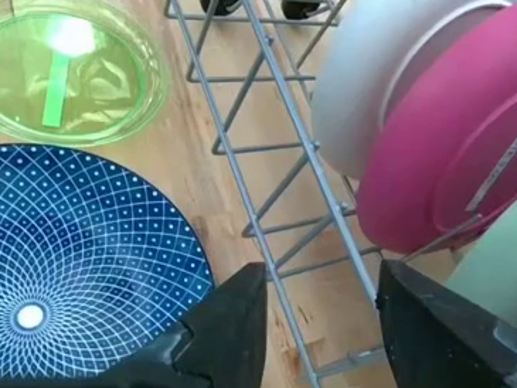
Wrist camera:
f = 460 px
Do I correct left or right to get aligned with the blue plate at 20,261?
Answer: Left, I think.
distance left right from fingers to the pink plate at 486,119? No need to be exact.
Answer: 10 cm to the right, approximately.
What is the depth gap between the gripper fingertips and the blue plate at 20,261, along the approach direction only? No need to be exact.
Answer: Around 15 cm forward.
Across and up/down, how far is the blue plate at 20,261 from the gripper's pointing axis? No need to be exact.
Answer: Move 17 cm to the left and 7 cm down.
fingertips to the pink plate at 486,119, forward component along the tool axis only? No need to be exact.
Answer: Approximately 16 cm.
